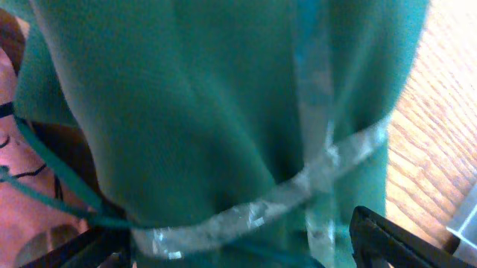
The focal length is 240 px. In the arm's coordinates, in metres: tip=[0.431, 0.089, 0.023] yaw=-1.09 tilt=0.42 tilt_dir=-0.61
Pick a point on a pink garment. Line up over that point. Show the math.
Pink garment: pixel (28, 218)
Spot straight below the gripper: (217, 187)
Gap right in the image ≈ -0.066 m
Gap up in the image ≈ 0.013 m, after correcting for the viewing angle (in raw pixels, the point is below the landing spot)
Image right, in the arm's axes = (cos(yaw), sin(yaw)) = (cos(-1.09), sin(-1.09)) = (0.462, -0.887)
Image up, in the arm's axes = (-sin(yaw), cos(yaw)) = (0.887, 0.462)
Move = gap right × image right + gap up × image up = -0.066 × (0.462, -0.887) + 0.013 × (0.887, 0.462) = (-0.019, 0.065) m
New position = tip + move = (0.431, 0.089) + (-0.019, 0.065) = (0.412, 0.154) m
Distance to move = √((-0.019)² + 0.065²) = 0.068 m
Lined up to begin with (within 0.02 m)? 0.068 ≥ 0.02, so no
